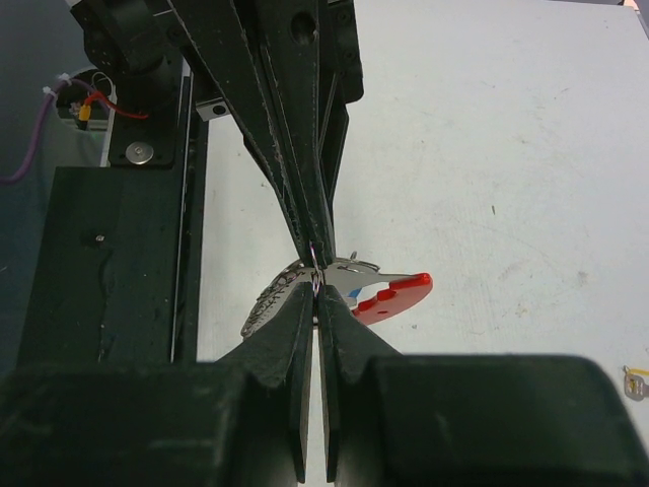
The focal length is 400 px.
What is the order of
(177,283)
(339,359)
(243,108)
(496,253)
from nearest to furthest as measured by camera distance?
(339,359)
(243,108)
(177,283)
(496,253)

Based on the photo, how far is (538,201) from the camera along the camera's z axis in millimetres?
502

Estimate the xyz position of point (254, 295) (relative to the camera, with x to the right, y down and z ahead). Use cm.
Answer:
(-7.0, 5.5, 41.0)

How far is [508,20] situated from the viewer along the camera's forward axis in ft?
2.05

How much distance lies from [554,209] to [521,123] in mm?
133

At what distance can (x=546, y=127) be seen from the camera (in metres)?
0.55

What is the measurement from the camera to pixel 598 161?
1.771 ft

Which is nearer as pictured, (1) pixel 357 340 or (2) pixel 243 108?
(1) pixel 357 340

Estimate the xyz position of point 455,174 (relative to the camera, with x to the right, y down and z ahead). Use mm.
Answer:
(168, -86, 501)

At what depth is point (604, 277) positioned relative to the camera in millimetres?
474

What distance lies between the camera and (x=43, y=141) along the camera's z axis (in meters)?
0.44

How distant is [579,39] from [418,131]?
0.36 meters

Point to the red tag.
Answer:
(390, 293)

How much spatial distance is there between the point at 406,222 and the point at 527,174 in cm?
18.9

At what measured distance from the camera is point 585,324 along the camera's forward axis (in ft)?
1.47

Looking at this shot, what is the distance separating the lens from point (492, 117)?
545 mm

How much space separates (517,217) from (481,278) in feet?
0.33

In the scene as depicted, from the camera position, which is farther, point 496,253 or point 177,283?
point 496,253
